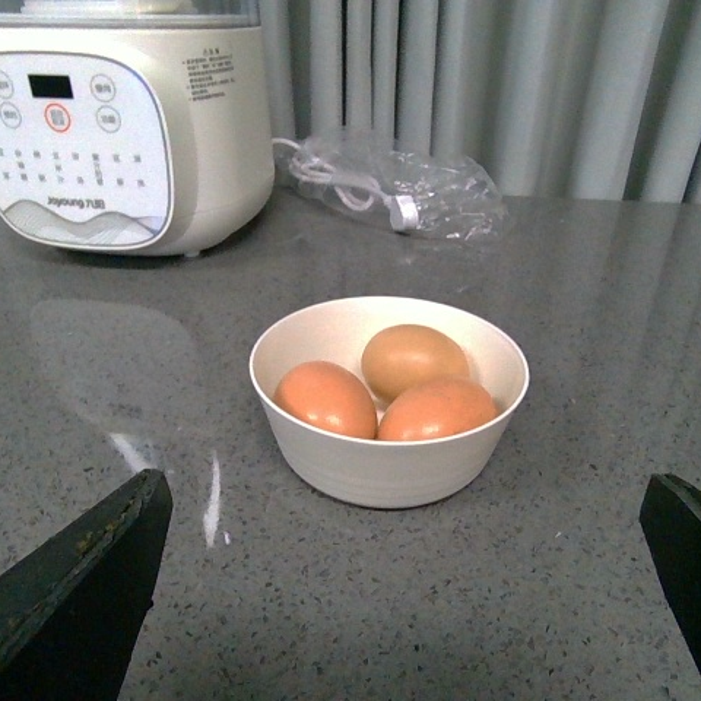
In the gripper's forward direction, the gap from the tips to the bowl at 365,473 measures 90 mm.
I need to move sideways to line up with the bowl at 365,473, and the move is 2 mm left.
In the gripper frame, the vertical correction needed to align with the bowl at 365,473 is 76 mm down.
